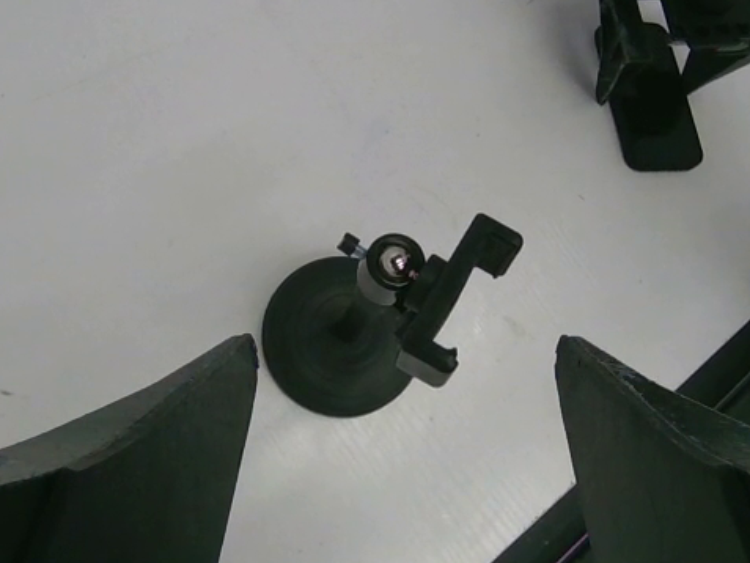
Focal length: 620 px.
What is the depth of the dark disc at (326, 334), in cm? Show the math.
Actual span ≈ 10.8 cm
Opposite edges: (284, 282), (383, 404)
Apparent span = √((383 - 284)² + (404 - 282)²) = 157 px
Distance = focal length · actual span / apparent span = 620 · 10.8 / 157 = 42.6 cm
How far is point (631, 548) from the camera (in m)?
0.10
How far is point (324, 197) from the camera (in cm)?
46.2
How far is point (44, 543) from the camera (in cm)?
6.6
